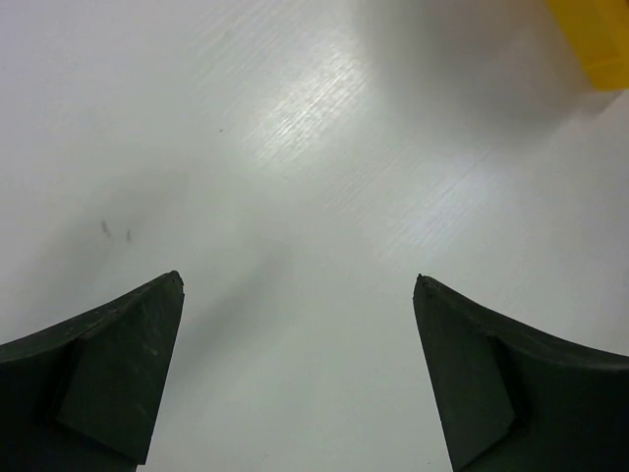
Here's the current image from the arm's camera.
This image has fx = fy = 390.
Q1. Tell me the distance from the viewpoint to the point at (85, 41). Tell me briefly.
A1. It's about 25.5 centimetres away.

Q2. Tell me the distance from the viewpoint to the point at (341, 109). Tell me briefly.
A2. It's about 30.2 centimetres away.

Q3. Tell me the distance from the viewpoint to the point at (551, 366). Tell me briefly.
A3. It's about 6.4 centimetres away.

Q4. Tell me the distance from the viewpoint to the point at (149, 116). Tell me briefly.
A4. It's about 27.2 centimetres away.

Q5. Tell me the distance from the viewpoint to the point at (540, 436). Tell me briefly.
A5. It's about 6.9 centimetres away.

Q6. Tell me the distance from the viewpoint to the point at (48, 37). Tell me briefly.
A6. It's about 24.8 centimetres away.

